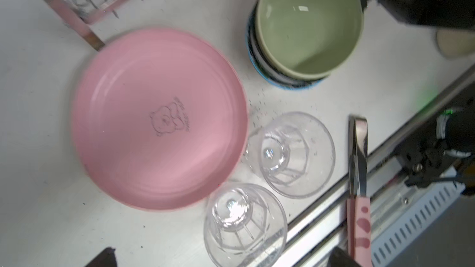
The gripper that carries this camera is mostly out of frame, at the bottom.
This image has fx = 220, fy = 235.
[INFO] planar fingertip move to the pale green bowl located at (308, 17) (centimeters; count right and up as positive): (+11.2, +8.9)
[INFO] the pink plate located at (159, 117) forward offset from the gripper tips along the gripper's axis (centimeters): 19.1
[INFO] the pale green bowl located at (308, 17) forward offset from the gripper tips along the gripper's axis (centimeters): 23.4
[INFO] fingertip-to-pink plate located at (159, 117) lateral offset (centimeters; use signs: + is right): -7.4
